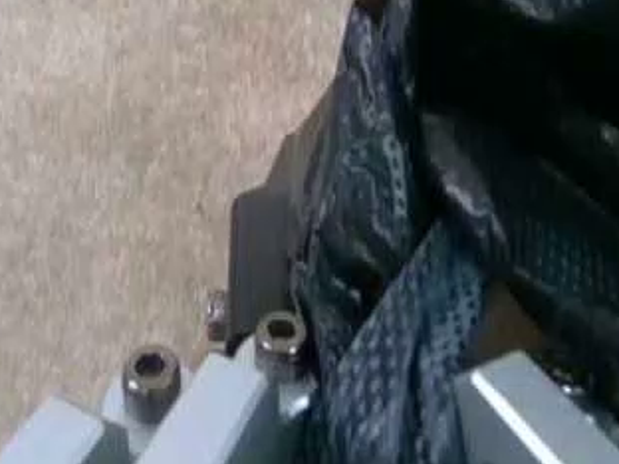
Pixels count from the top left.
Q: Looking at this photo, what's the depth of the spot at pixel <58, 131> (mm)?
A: 379 millimetres.
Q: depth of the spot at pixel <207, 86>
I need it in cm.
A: 42.6 centimetres.
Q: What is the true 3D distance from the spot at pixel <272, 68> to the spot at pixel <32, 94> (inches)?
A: 6.4 inches.
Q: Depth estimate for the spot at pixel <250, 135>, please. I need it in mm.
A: 415 millimetres.
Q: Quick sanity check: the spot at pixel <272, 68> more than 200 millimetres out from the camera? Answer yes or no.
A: Yes.
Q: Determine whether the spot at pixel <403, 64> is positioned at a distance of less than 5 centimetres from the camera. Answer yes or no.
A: No.
